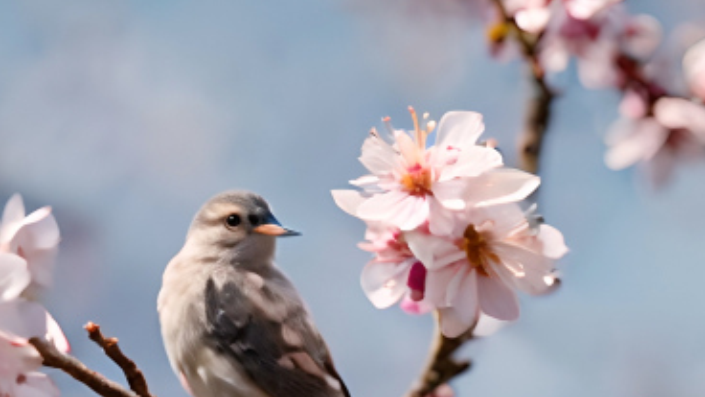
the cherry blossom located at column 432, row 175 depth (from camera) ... 16in
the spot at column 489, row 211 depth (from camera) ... 17in
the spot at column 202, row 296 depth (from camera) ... 21in
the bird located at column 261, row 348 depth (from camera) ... 20in
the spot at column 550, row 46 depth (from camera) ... 24in
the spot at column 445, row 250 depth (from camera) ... 17in
